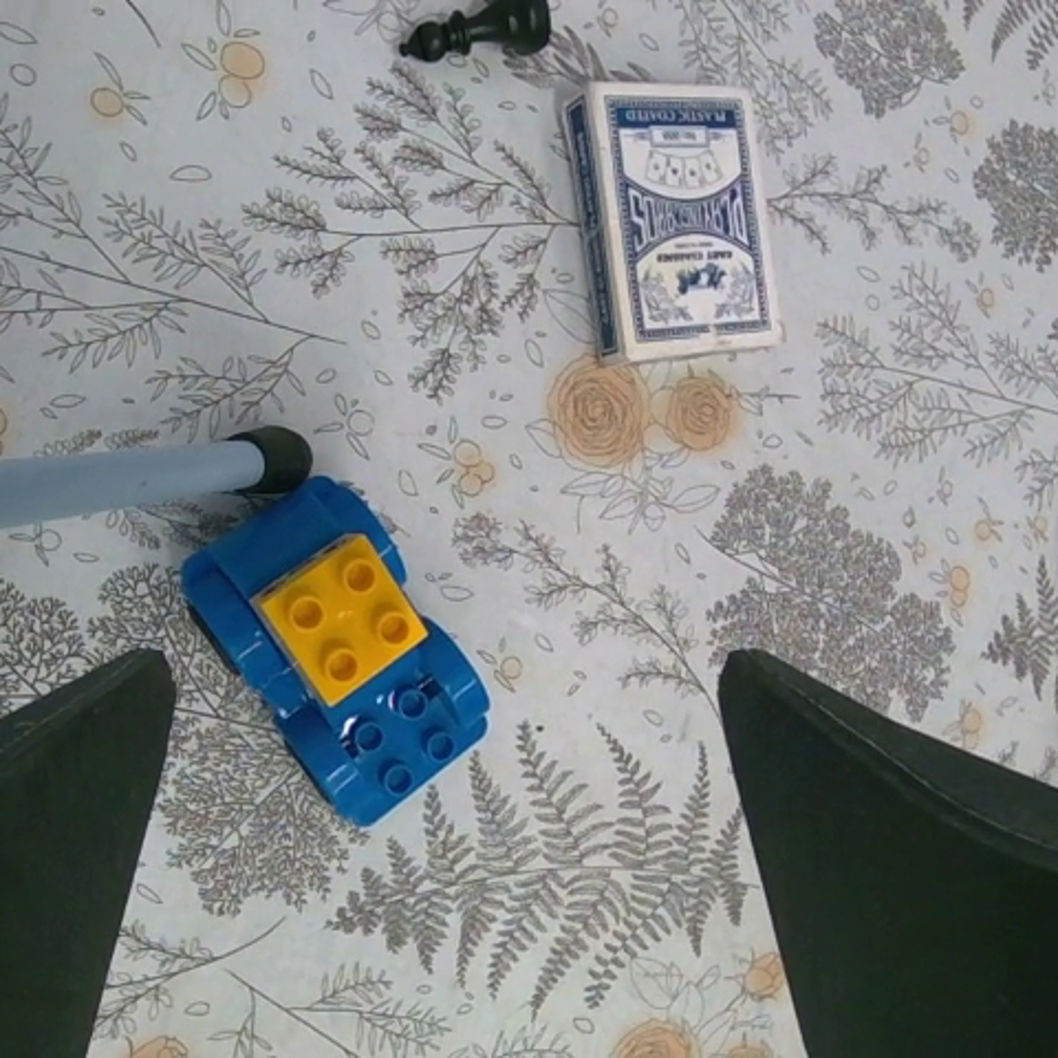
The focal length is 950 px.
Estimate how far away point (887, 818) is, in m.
0.093
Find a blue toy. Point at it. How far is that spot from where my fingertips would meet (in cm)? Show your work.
Where the fingertips would meet: at (451, 658), depth ~ 14.9 cm
Blue toy: at (380, 732), depth ~ 27.7 cm
Forward = object depth - fingertip depth = 27.7 - 14.9 = 12.8 cm
Right of the fingertips ~ -2.3 cm
Down from the fingertips ~ 3.8 cm
Total distance = sqrt(forward**2 + right**2 + down**2) = sqrt(12.8**2 + (-2.3)**2 + 3.8**2) = 13.5 cm
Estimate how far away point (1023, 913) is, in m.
0.071
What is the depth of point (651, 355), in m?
0.313
